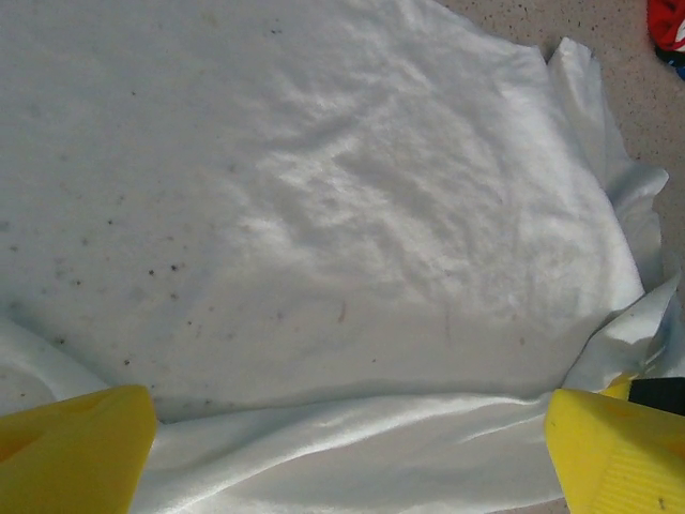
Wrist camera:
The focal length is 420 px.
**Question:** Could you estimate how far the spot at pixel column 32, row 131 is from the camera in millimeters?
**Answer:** 185 mm

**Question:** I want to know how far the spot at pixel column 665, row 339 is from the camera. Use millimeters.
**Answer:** 457 mm

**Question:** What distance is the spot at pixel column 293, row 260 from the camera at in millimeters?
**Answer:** 246 mm

